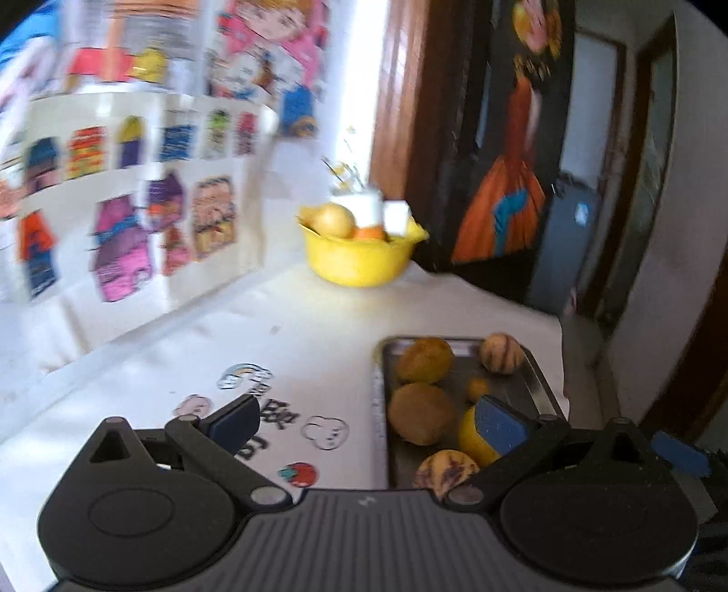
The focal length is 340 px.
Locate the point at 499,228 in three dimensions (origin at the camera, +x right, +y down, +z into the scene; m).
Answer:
(0.450, -0.296, 1.057)

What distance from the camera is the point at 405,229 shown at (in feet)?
1.840

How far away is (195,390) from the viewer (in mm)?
314

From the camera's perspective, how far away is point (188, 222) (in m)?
0.360

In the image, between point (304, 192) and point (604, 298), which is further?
point (604, 298)

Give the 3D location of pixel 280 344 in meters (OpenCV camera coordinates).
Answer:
(-0.105, 0.036, 0.403)

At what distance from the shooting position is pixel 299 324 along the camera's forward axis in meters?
0.447

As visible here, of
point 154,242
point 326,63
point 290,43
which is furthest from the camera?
point 326,63

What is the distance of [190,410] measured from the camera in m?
0.290

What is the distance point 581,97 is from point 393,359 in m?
2.416

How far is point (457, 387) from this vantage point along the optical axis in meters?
0.364

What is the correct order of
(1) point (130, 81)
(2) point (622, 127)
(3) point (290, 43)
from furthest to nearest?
1. (2) point (622, 127)
2. (3) point (290, 43)
3. (1) point (130, 81)

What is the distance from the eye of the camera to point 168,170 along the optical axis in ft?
0.999

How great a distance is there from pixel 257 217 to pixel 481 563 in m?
0.513

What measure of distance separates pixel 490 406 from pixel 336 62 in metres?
0.625

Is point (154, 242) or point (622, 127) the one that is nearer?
point (154, 242)

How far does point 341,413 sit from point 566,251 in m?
1.829

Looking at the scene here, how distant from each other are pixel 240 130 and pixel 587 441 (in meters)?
0.473

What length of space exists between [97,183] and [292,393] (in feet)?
0.979

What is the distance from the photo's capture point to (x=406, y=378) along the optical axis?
0.342 m

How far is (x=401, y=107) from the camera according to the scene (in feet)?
1.722

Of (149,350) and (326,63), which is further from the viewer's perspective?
(326,63)

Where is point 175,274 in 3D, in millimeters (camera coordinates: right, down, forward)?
(-234, -50, 364)
